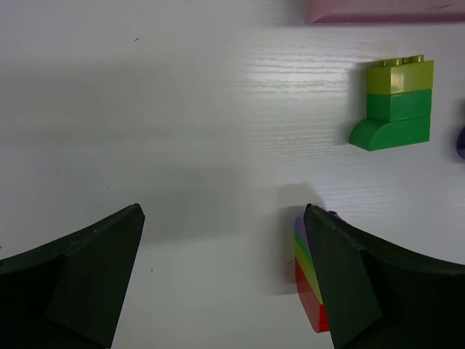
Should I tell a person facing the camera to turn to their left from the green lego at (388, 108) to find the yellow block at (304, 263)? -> no
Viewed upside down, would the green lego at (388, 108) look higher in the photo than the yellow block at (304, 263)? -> no
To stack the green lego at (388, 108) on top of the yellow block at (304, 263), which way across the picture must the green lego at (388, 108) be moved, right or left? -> left
